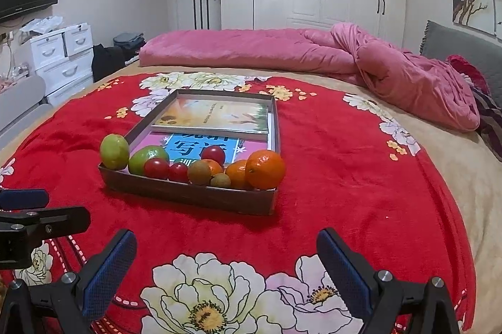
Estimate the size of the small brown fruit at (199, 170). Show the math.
Physical size ≈ 2.6 cm
Endpoints: (199, 160), (199, 185)
Size in the image = 185 − 160 = 25 px
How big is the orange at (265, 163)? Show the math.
Physical size ≈ 4.0 cm
Endpoints: (265, 149), (265, 189)
Size in the image = 189 − 149 = 40 px
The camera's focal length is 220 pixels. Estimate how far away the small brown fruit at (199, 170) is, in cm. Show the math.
Distance = focal length × physical size ÷ size in the image = 220 × 2.6 ÷ 25 = 22.9 cm
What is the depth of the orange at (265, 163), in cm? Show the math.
Distance = focal length × physical size ÷ size in the image = 220 × 4.0 ÷ 40 = 22.0 cm
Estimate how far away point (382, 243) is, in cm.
18.6
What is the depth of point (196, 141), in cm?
35.0
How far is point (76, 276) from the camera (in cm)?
6.1
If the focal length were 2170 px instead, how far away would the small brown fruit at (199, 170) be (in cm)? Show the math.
Distance = focal length × physical size ÷ size in the image = 2170 × 2.6 ÷ 25 = 225.7 cm
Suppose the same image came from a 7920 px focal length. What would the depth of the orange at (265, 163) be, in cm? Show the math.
Distance = focal length × physical size ÷ size in the image = 7920 × 4.0 ÷ 40 = 792.0 cm
